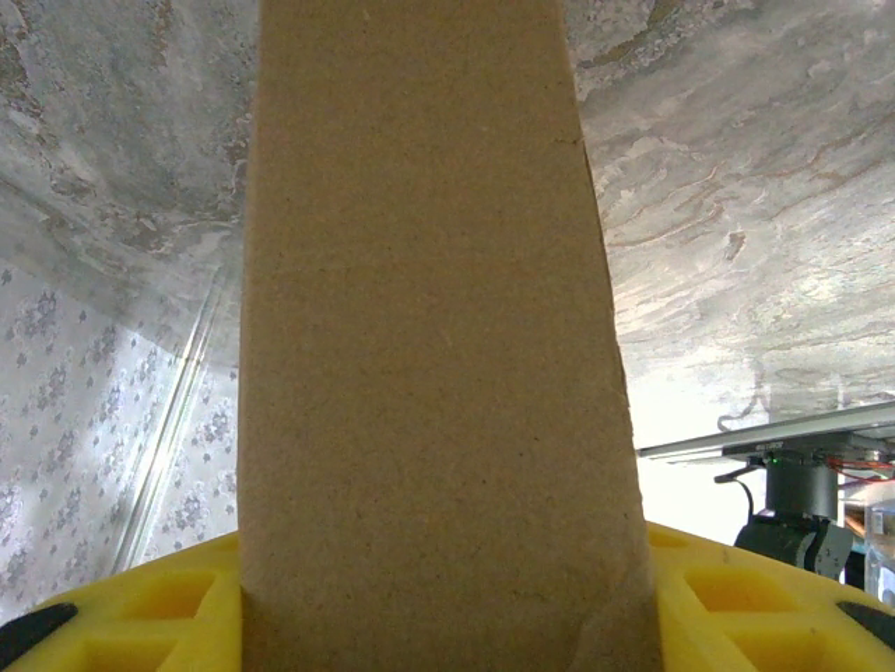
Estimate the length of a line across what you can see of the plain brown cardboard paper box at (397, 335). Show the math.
True span ≈ 5.0 cm
Edge pixels: (242, 335), (613, 335)
Apparent span = 613 - 242 = 371 px
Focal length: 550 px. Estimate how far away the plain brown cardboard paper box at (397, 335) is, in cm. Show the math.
Depth = focal length * true span / apparent span = 550 * 5.0 / 371 = 7.4 cm
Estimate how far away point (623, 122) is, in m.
0.17
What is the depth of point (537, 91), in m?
0.08
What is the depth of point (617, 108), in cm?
16.3
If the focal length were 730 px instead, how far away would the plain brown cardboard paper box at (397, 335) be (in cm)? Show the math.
Depth = focal length * true span / apparent span = 730 * 5.0 / 371 = 9.8 cm
